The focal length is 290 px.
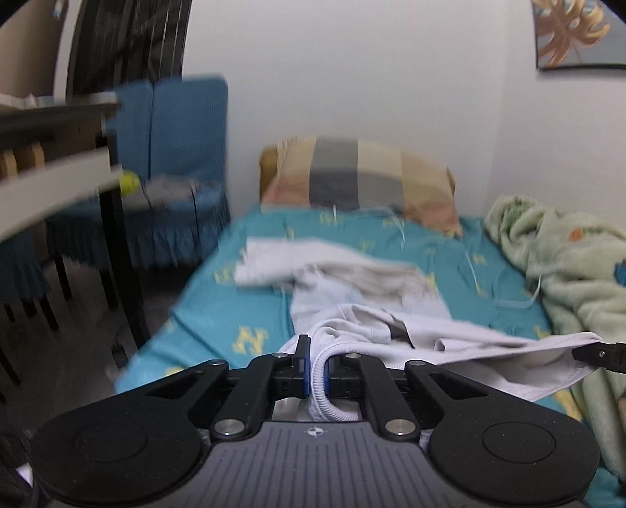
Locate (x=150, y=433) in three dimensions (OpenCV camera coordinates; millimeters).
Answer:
(-38, 36, 52)

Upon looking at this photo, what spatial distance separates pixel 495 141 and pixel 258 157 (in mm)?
1179

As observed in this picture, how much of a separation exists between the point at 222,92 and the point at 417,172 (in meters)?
0.915

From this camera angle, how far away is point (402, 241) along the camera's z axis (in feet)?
2.514

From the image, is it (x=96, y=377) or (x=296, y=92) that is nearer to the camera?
(x=96, y=377)

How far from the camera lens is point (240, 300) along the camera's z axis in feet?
1.564

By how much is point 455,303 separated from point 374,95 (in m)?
1.019

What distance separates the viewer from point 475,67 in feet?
3.301

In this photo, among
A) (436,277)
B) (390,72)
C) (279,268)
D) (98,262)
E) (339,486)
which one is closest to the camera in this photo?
(339,486)

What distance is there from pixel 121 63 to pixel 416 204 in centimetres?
170.2

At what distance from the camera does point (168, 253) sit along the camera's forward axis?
961 mm

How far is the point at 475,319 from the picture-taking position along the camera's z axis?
0.489m

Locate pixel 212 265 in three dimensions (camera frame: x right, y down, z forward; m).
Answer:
(-0.219, -0.019, 0.593)

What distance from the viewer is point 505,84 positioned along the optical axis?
100.4 centimetres

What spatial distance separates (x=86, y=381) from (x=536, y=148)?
6.218 ft

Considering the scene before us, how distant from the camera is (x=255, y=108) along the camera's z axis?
3.718ft

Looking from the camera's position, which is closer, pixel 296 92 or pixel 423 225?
pixel 423 225

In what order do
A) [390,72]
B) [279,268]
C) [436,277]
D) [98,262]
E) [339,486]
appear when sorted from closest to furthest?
[339,486] < [279,268] < [436,277] < [98,262] < [390,72]

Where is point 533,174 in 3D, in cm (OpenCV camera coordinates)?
(92.6, -42.7, 94.1)

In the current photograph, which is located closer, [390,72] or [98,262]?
[98,262]

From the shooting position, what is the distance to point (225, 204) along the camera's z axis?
122.1 cm

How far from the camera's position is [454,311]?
0.504 m

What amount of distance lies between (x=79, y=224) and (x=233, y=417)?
114.8cm
